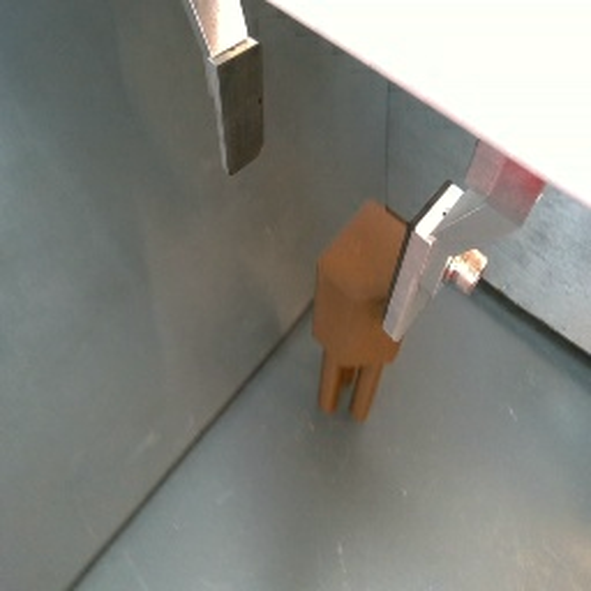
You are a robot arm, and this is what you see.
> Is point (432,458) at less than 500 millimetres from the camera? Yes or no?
yes
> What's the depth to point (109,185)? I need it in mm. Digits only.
181
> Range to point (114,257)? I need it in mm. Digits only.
183
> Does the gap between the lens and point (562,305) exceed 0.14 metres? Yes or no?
yes
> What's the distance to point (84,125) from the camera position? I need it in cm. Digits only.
17.5
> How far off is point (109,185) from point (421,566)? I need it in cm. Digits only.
21.7
